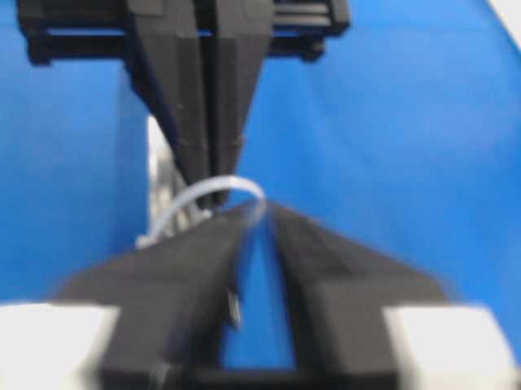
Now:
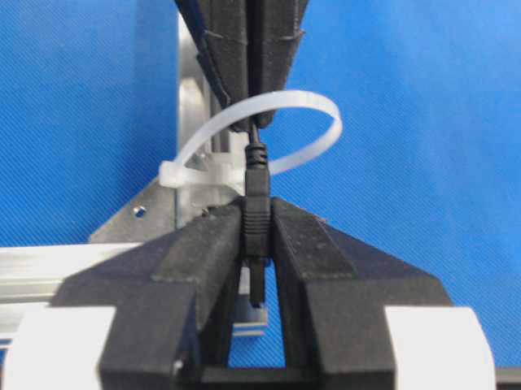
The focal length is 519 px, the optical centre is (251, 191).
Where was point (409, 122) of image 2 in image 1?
[331, 208]
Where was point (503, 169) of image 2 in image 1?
[408, 239]
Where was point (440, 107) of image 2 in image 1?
[355, 196]
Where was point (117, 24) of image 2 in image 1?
[101, 148]
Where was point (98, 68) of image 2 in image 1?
[87, 181]
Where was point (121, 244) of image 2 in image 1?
hidden
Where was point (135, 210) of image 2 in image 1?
hidden
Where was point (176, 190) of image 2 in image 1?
hidden
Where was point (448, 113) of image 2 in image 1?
[362, 200]
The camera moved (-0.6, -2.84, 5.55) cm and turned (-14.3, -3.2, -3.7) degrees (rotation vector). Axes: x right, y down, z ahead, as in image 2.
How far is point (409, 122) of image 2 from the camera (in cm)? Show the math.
Same point in image 1: (331, 208)
Lens distortion: small
Corrected for the turn = (331, 208) rotated by (14.3, 3.2, 3.7) degrees = (366, 83)
Parallax in x = 366 - 409 = -43 px
Pixels from centre = 366 - 251 = 115 px
Depth = (focal length · move right - pixels from centre · move ahead) / parallax = (519 · (-0.6) - 115 · 5.55) / (-43) = (-311.4 - 638.25) / (-43) = -949.65 / (-43) = 22.1 cm
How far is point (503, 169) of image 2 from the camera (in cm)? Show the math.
Same point in image 1: (408, 239)
Lens distortion: small
Corrected for the turn = (408, 239) rotated by (14.3, 3.2, 3.7) degrees = (442, 120)
Parallax in x = 442 - 503 = -61 px
Pixels from centre = 442 - 251 = 191 px
Depth = (focal length · move right - pixels from centre · move ahead) / parallax = (519 · (-0.6) - 191 · 5.55) / (-61) = (-311.4 - 1060.05) / (-61) = -1371.45 / (-61) = 22.5 cm
